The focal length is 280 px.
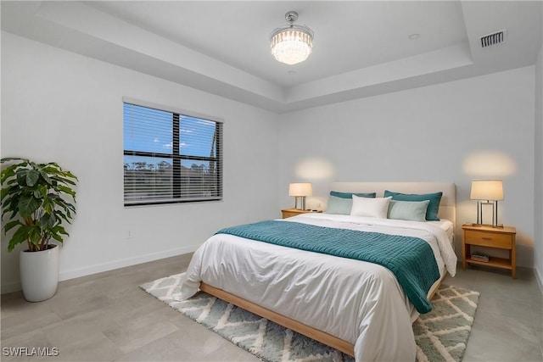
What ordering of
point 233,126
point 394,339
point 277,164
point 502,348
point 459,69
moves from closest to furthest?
point 394,339
point 502,348
point 459,69
point 233,126
point 277,164

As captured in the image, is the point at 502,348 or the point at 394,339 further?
the point at 502,348

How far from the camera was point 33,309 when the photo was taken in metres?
2.41

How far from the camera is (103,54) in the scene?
3.18 metres

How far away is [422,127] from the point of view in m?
4.16

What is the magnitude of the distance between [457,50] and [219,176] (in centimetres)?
377

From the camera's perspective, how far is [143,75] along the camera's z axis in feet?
12.2

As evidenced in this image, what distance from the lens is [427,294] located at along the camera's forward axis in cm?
212

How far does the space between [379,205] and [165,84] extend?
11.1ft

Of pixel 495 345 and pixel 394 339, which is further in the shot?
pixel 495 345

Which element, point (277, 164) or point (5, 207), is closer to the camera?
point (5, 207)

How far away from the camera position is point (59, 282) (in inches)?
118

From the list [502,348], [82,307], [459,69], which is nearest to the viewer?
[502,348]

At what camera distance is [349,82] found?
14.2ft

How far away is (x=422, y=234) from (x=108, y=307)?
2.92 m

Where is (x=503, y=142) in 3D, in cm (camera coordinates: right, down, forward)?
(295, -49, 359)

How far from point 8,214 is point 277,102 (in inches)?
154

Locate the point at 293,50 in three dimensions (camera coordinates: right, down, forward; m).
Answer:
(0.21, -1.25, 2.69)

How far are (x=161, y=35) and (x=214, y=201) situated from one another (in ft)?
8.16

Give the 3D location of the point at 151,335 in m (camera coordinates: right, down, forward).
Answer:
(-0.87, 1.12, 2.05)

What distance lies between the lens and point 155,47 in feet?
10.7

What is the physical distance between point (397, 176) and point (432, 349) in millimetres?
2924

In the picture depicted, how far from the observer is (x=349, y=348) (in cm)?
170
